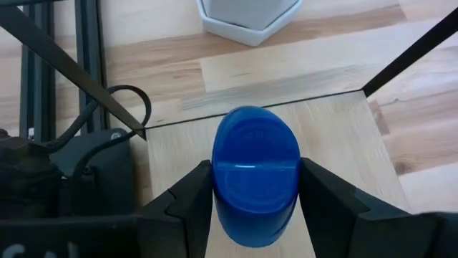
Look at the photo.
The blue bottle located at (256, 156): offset from the fingertips, in the hand frame?
0.001 m right; 0.011 m up; 0.007 m back

